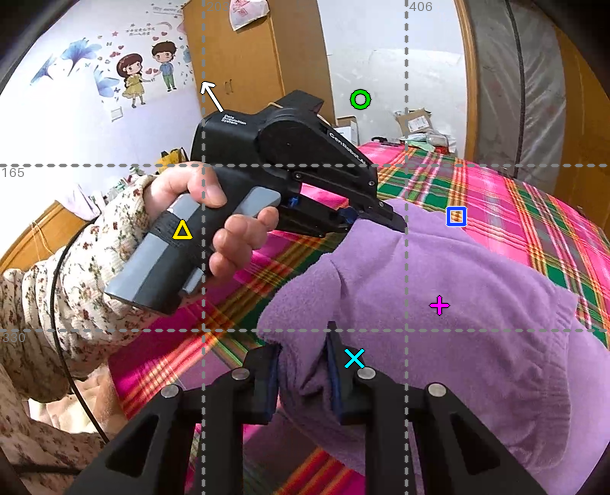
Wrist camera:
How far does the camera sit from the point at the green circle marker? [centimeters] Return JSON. {"result_cm": 127.1}
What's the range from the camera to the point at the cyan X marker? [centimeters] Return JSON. {"result_cm": 8.3}
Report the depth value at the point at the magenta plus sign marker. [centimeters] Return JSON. {"result_cm": 11.5}
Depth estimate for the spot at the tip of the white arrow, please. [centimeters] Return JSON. {"result_cm": 118.0}
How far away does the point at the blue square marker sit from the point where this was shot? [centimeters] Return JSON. {"result_cm": 25.3}
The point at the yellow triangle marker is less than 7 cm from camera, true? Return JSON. {"result": false}
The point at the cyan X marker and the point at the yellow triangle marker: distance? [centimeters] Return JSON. {"result_cm": 10.6}
